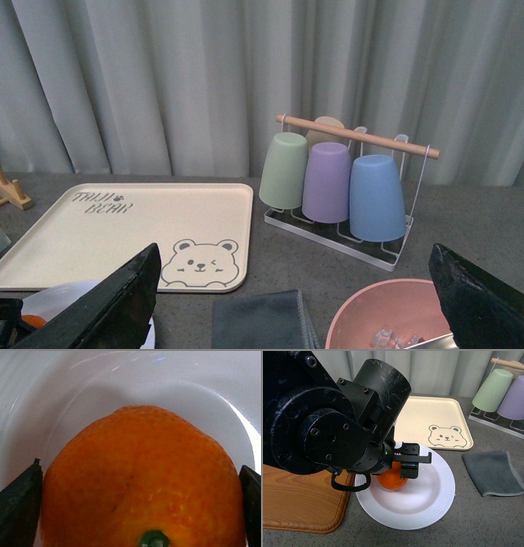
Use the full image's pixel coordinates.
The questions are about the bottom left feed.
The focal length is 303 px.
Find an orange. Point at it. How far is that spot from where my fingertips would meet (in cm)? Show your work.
Where the fingertips would meet: at (138, 475), depth ≈ 10.2 cm
Orange: at (143, 503), depth ≈ 7.8 cm
Ahead = object depth − fingertip depth = 7.8 − 10.2 = -2.4 cm
Right of the fingertips ≈ -0.1 cm
Down from the fingertips ≈ 0.3 cm
Total distance = √(ahead² + right² + down²) = √((-2.4)² + (-0.1)² + 0.3²) = 2.4 cm
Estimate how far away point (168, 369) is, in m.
0.14
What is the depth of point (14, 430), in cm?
12.0
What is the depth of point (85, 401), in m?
0.14
